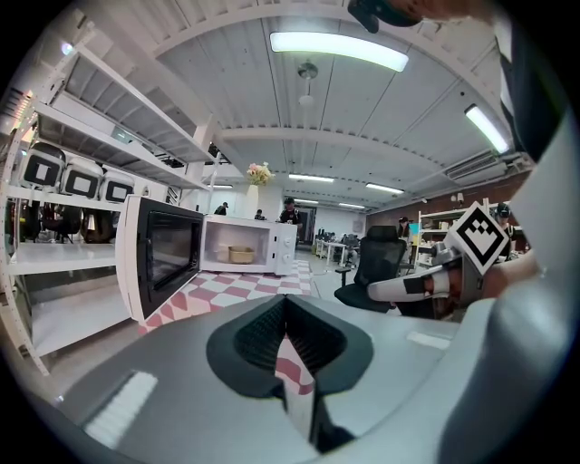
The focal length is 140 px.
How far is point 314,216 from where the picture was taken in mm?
4518

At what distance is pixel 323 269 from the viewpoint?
3.64 meters

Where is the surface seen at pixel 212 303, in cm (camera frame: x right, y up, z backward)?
(-20.5, -20.2, -32.3)

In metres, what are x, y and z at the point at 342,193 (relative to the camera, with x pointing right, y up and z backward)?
(1.785, 1.187, -4.227)

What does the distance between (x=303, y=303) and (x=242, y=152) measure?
376.9 centimetres

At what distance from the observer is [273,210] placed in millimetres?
4655

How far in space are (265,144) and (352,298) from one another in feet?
10.40

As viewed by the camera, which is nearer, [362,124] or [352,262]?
[362,124]

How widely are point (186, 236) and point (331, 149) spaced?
3115 mm

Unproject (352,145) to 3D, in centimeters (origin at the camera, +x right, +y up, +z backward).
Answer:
(117.8, 154.0, -213.6)

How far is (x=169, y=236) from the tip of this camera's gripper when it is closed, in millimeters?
356

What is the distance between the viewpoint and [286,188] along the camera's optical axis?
447.0 centimetres

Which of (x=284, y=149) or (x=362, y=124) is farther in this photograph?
(x=284, y=149)

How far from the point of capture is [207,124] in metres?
1.76

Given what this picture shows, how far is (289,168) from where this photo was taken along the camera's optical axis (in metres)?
3.80

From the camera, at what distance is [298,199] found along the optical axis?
4.50 m

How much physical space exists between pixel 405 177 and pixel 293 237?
4.25m

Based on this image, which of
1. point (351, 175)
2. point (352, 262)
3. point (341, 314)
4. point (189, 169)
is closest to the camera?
point (341, 314)

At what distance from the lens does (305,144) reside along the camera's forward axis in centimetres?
257.8

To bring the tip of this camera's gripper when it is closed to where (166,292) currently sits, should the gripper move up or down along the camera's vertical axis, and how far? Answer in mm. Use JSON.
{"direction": "down", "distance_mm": 99}

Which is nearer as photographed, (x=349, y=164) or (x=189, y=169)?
(x=189, y=169)

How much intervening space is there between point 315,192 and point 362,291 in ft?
11.93

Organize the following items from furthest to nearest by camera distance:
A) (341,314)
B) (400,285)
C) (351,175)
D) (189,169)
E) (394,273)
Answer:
1. (351,175)
2. (189,169)
3. (394,273)
4. (400,285)
5. (341,314)

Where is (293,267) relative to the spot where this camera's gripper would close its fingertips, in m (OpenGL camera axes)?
(0.028, -0.183, -0.721)

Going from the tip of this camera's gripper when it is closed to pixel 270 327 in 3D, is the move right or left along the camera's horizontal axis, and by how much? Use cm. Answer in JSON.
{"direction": "left", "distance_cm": 1.9}

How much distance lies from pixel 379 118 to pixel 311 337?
2726mm

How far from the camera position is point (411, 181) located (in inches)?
120.82
